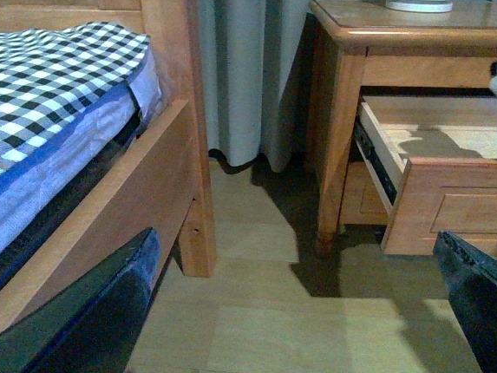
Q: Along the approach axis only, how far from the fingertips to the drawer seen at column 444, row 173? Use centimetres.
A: 18.7 cm
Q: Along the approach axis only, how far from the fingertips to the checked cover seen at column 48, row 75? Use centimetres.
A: 22.7 cm
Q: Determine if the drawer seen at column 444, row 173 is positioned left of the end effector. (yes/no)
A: no
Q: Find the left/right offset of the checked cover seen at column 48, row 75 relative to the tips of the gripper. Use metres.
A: left 0.199 m
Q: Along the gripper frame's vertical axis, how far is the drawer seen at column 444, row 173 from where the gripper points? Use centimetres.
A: down 8.7 cm
